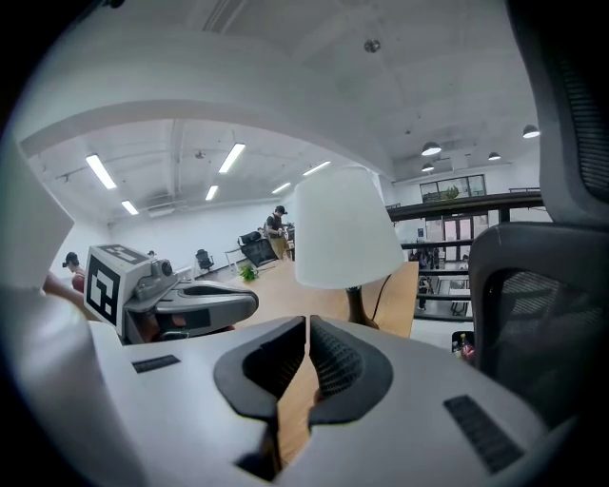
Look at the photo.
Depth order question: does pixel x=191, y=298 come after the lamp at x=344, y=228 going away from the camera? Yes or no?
No
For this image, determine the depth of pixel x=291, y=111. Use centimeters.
135.8 cm
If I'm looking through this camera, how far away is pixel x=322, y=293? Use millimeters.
616 mm
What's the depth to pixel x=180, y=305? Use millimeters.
104 mm
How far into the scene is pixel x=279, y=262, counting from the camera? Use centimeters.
137.4 cm
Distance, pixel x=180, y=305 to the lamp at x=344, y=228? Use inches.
8.5 in
